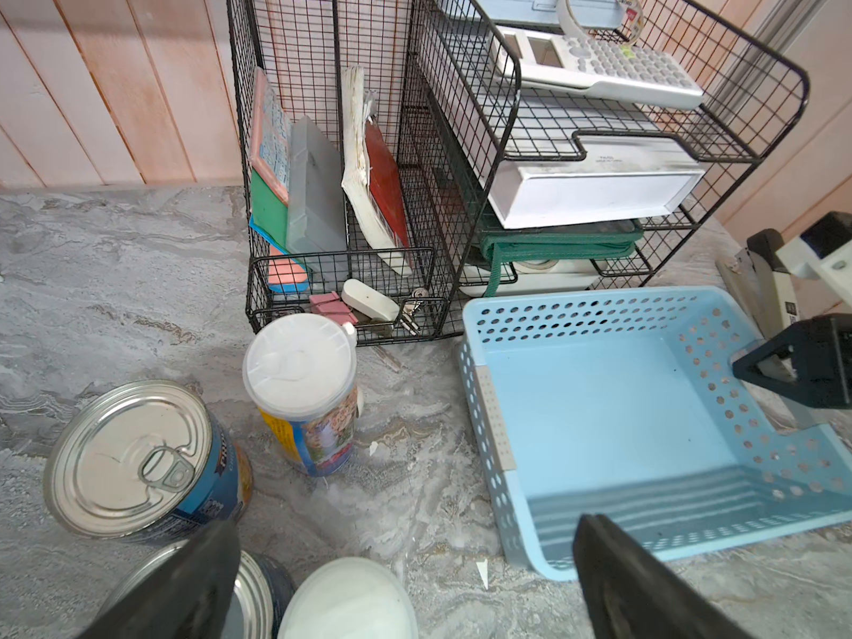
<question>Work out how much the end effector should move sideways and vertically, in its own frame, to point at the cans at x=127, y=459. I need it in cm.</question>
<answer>Left by 16.4 cm; down by 7.2 cm</answer>
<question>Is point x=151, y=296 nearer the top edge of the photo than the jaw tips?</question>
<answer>Yes</answer>
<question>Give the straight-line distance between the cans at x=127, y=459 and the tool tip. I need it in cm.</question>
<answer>Approx. 20.2 cm</answer>
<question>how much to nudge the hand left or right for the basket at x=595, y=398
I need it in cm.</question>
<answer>Right by 20.2 cm</answer>
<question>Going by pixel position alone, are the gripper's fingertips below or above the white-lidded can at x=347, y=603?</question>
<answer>Above</answer>
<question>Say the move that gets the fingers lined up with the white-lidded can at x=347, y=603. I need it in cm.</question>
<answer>Left by 2.8 cm; down by 9.9 cm</answer>
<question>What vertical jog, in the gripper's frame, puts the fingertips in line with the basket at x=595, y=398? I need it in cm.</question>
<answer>Down by 14.8 cm</answer>
